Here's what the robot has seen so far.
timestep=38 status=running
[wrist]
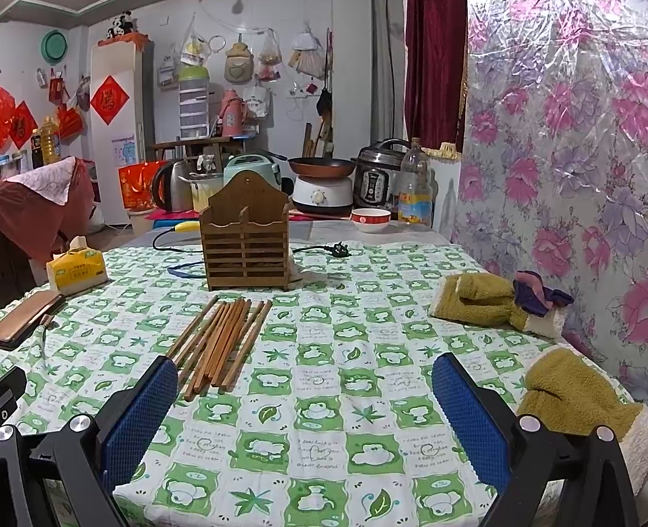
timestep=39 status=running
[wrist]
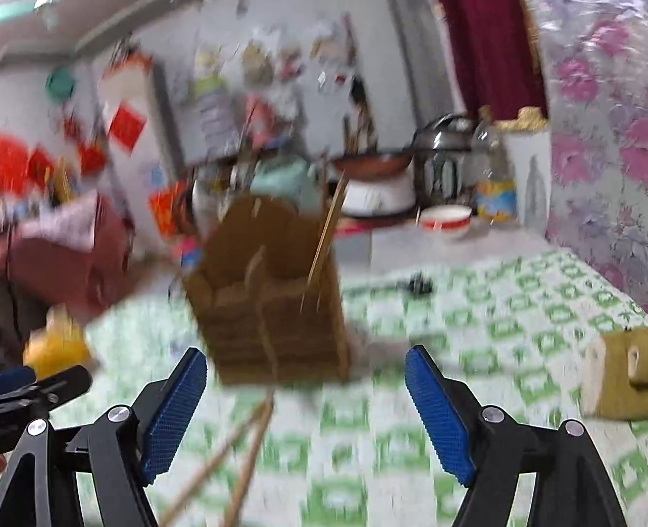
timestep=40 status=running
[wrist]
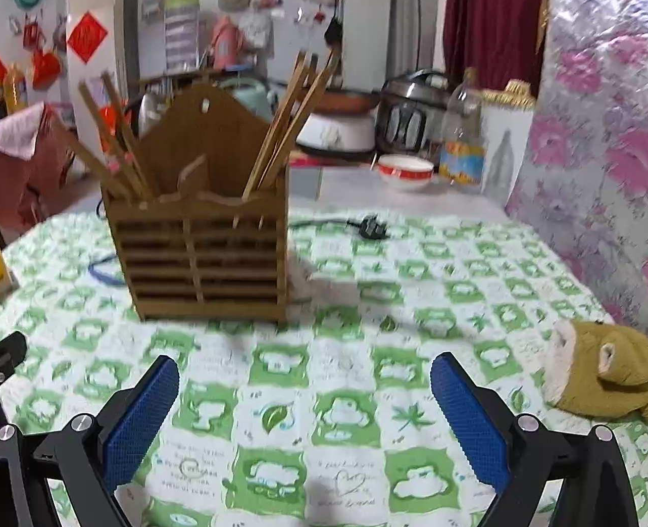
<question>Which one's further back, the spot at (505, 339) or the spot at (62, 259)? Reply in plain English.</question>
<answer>Looks like the spot at (62, 259).</answer>
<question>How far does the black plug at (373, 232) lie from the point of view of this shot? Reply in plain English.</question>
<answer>Maybe 403 mm.</answer>
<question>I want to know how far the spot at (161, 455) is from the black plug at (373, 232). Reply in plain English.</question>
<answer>That's roughly 345 mm.</answer>
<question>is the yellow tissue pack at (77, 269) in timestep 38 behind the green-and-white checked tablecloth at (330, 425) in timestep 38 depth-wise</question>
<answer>yes</answer>
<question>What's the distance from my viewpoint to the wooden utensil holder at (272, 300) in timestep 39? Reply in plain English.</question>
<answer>I'd estimate 268 mm.</answer>
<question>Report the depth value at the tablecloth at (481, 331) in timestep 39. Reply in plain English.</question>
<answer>321 mm from the camera.</answer>
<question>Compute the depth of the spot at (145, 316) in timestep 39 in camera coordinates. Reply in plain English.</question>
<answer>Looks like 530 mm.</answer>
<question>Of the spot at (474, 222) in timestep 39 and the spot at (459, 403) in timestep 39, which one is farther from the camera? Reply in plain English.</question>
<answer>My answer is the spot at (474, 222) in timestep 39.</answer>
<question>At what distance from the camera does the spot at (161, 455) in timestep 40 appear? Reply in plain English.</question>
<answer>145 mm from the camera.</answer>
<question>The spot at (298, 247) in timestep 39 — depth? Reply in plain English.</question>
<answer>Depth: 310 mm.</answer>
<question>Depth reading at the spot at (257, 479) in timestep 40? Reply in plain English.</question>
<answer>About 143 mm.</answer>
